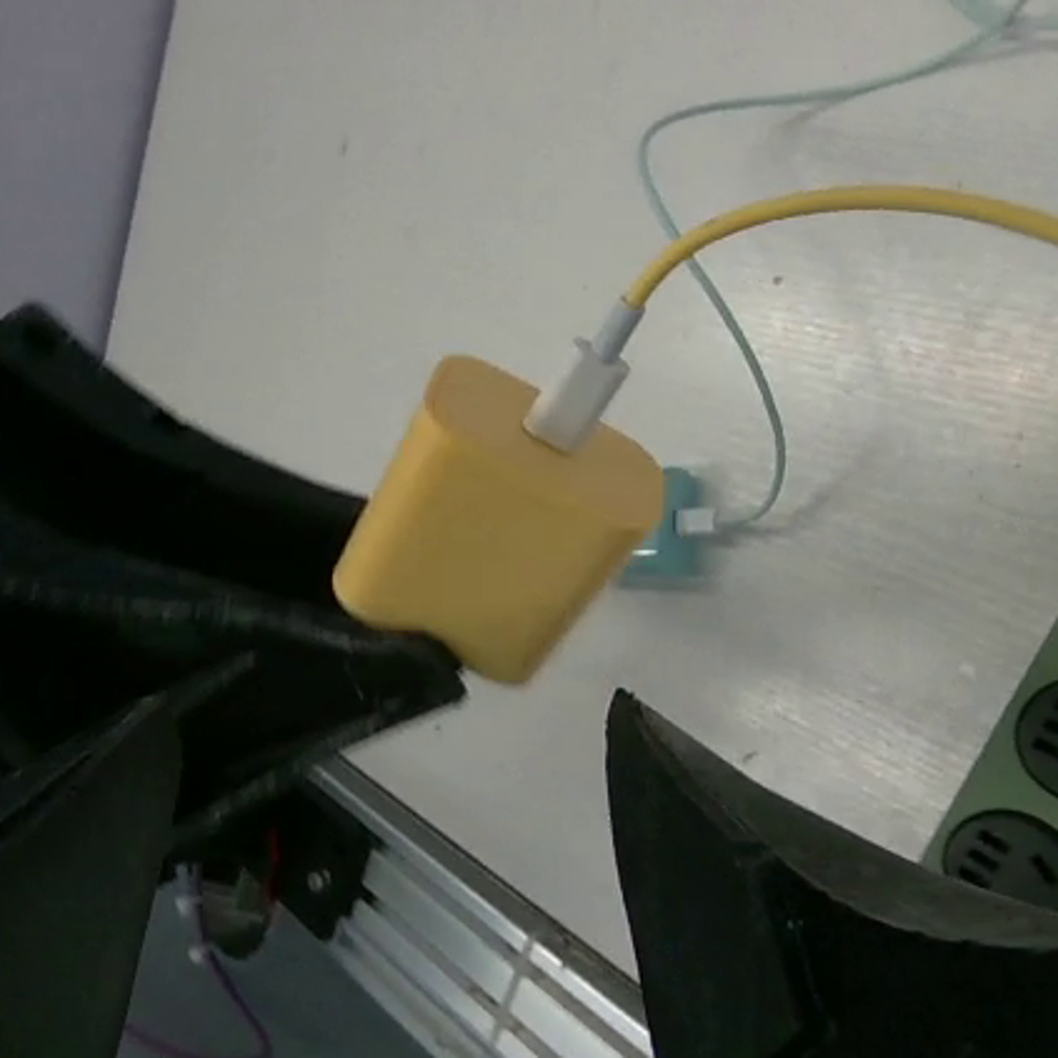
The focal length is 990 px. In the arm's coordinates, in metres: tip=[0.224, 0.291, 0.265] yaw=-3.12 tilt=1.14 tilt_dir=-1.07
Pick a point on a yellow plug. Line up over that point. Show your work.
Yellow plug: at (488, 536)
Where the gripper would land: (950, 681)
Offset right in the image ≈ 0.007 m, after correcting for the viewing angle (in raw pixels, the point is left of the landing spot)
Offset up in the image ≈ 0.028 m
Image right, in the arm's axes = (cos(yaw), sin(yaw)) = (cos(-3.12), sin(-3.12)) = (-1.000, -0.022)
Image up, in the arm's axes = (-sin(yaw), cos(yaw)) = (0.022, -1.000)
Move = offset right × image right + offset up × image up = 0.007 × (-1.000, -0.022) + 0.028 × (0.022, -1.000) = (-0.006, -0.028) m
Goal = tip + move = (0.224, 0.291) + (-0.006, -0.028) = (0.218, 0.263) m
Length of the move = √((-0.006)² + (-0.028)²) = 0.029 m
Lined up already (within 0.02 m)? 0.029 ≥ 0.02, so no
